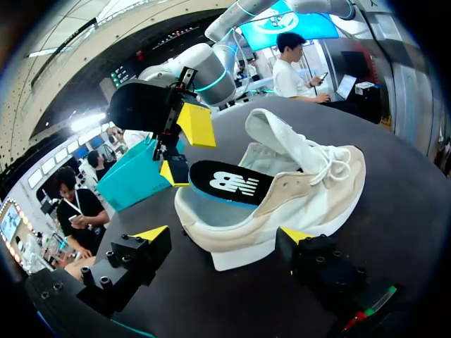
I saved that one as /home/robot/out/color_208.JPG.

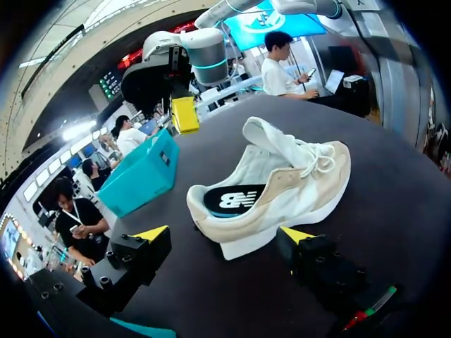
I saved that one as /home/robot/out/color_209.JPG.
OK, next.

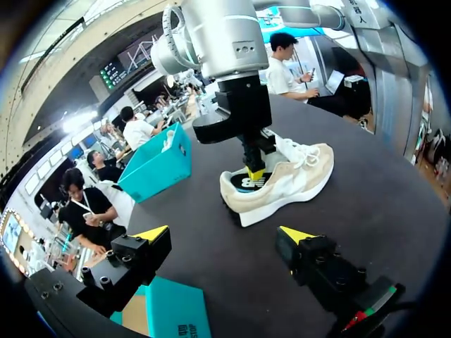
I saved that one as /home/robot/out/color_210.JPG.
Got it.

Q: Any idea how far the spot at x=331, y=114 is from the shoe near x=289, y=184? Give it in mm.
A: Taking depth into account, the spot at x=331, y=114 and the shoe near x=289, y=184 are 471 mm apart.
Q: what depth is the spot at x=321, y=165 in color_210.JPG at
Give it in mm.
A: The distance from the camera to the spot at x=321, y=165 in color_210.JPG comes out to 269 mm.
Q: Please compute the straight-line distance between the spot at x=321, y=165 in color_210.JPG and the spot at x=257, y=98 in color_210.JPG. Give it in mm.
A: Going straight from the spot at x=321, y=165 in color_210.JPG to the spot at x=257, y=98 in color_210.JPG covers 202 mm.
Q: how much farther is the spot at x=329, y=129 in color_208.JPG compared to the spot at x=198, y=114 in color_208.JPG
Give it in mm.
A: Behind the spot at x=198, y=114 in color_208.JPG, at a greater camera distance, sits the spot at x=329, y=129 in color_208.JPG, by 217 mm.
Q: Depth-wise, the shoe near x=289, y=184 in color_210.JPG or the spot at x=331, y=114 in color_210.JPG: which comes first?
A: Checking the shoe near x=289, y=184 in color_210.JPG against the spot at x=331, y=114 in color_210.JPG, the one with less depth is the shoe near x=289, y=184 in color_210.JPG.
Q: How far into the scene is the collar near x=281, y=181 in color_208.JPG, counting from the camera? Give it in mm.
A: The camera depth at the collar near x=281, y=181 in color_208.JPG is 120 mm.
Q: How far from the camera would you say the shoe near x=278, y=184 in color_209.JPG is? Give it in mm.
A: Measured from the camera, the shoe near x=278, y=184 in color_209.JPG is 154 mm away.
